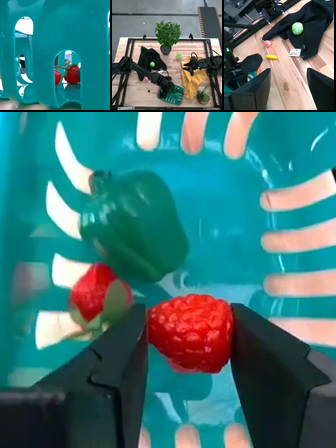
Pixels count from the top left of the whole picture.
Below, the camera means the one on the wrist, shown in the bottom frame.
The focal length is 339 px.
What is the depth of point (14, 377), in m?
0.099
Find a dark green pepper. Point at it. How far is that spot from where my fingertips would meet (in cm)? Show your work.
Where the fingertips would meet: pixel (194, 322), depth: about 11.0 cm
Dark green pepper: pixel (134, 234), depth: about 16.2 cm
Ahead = object depth - fingertip depth = 16.2 - 11.0 = 5.2 cm
Right of the fingertips: about -2.3 cm
Down from the fingertips: about -3.3 cm
Total distance = sqrt(ahead^2 + right^2 + down^2) = sqrt(5.2^2 + (-2.3)^2 + (-3.3)^2) = 6.6 cm
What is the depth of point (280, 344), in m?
0.076
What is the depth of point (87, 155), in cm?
18.1
